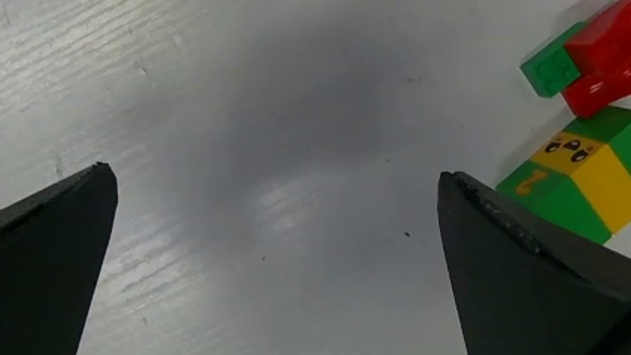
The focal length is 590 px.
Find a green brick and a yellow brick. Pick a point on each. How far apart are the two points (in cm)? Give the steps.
Green brick: at (554, 197), depth ≈ 22.0 cm
Yellow brick: at (603, 178), depth ≈ 22.1 cm
Offset across the image ≈ 2.1 cm
Depth offset = 22.1 - 22.0 = 0.1 cm
Straight-line distance = sqrt(offset across the image^2 + depth offset^2) = sqrt(2.1^2 + 0.1^2) = 2.1 cm
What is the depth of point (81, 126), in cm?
22.3
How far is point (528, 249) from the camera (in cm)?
9.4
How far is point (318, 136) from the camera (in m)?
0.23
